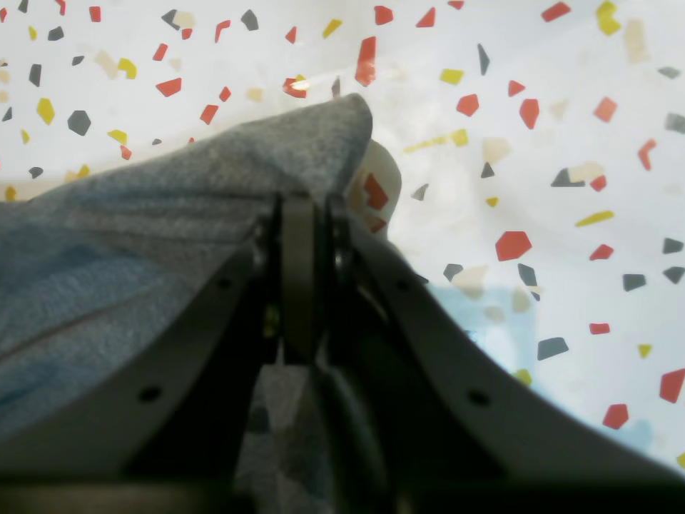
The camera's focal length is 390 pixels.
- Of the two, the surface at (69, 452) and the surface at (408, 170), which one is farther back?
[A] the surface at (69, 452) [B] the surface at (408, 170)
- [B]
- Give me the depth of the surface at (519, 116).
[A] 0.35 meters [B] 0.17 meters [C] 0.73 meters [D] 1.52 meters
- [B]
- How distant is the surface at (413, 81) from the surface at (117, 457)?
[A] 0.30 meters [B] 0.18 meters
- [B]
